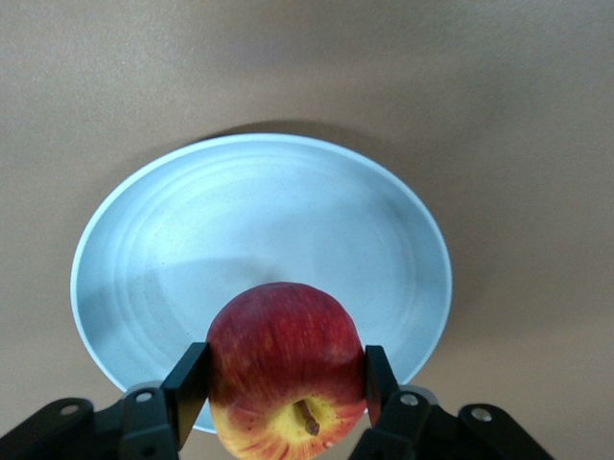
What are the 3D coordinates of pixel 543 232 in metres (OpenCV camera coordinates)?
(0.138, -0.001, 0.219)

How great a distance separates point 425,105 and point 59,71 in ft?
0.546

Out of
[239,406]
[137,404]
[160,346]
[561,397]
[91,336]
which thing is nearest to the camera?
[137,404]

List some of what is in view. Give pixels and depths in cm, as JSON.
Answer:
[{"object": "apple", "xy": [286, 369], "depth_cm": 13.5}]

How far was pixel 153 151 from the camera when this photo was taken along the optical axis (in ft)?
0.585

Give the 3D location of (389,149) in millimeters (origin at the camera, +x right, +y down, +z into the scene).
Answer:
(40, -43, 188)

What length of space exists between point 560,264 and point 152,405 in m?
0.239

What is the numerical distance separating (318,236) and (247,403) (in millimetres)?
92

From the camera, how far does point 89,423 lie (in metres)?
0.104

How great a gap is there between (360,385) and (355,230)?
8.0 centimetres

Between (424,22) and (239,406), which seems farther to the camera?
(424,22)

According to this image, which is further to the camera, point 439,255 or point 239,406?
point 439,255

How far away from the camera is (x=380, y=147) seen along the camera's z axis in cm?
18.7

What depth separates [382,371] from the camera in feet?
0.438

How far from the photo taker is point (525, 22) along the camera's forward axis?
167 millimetres

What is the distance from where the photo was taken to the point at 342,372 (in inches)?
5.58

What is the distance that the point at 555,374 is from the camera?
27.7cm

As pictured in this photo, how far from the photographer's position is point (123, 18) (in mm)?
153
